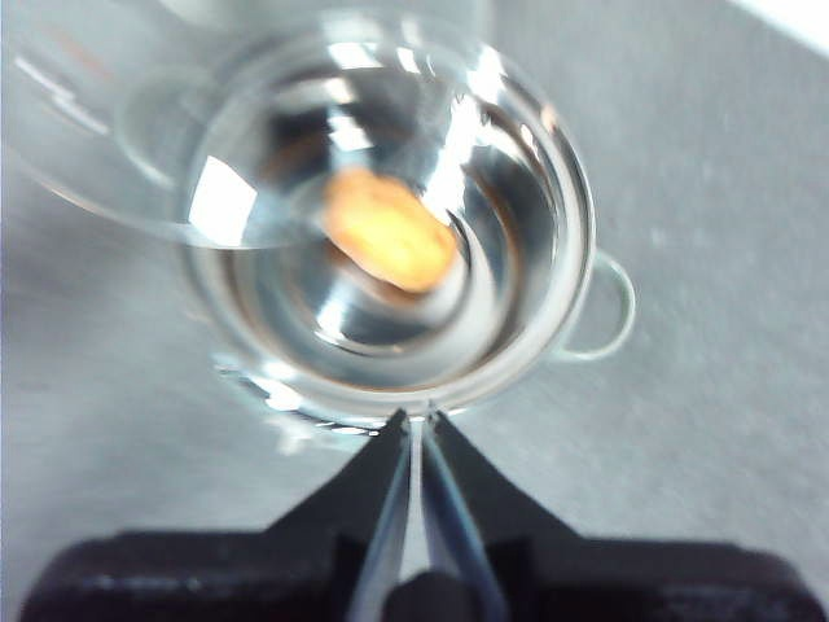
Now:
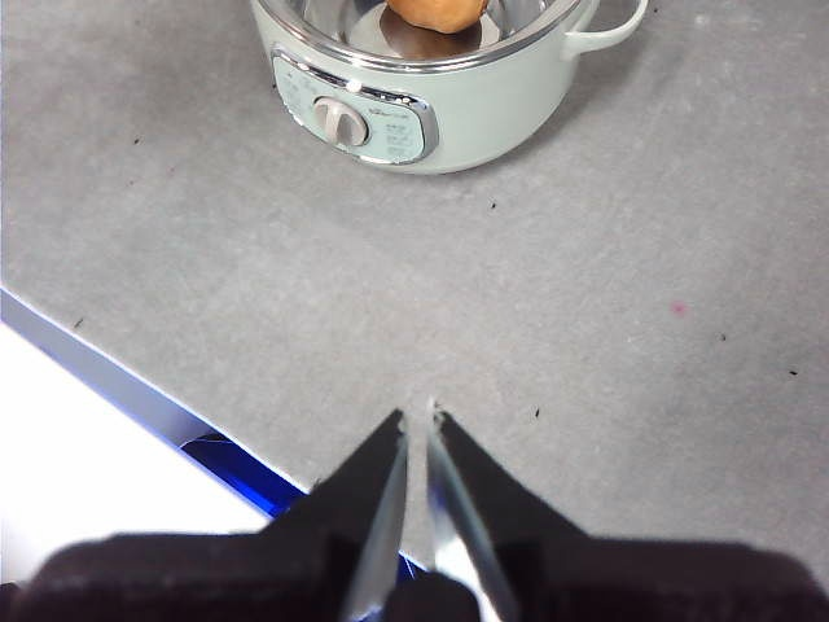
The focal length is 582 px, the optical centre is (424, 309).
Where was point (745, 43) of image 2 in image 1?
[704, 262]
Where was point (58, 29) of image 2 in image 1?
out of view
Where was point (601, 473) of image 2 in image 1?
out of view
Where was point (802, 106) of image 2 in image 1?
[757, 335]
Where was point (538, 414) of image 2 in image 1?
out of view
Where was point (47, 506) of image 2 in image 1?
out of view
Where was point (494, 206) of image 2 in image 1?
hidden
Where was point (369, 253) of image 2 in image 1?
hidden
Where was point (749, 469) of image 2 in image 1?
out of view
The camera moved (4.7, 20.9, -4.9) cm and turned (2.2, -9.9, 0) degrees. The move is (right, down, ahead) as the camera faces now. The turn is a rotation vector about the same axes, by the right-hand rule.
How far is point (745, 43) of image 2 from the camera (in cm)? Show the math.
Same point in image 1: (704, 262)
Lens distortion: small
Without the rotation = (704, 262) rotated by (-2.2, 9.9, 0) degrees = (840, 281)
Parallax in y = 281 - 43 = 238 px
Pixels from centre = 281 - 309 = -28 px
Depth = (focal length * move down - pixels from centre * move ahead) / parallax = (582 * 20.9 - (-28) * (-4.9)) / 238 = (12163.8 - 137.2) / 238 = 12026.6 / 238 = 50.5 cm
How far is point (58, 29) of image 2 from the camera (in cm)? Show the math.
Same point in image 1: out of view, so can't triangulate
Depth ≈ 52.4 cm
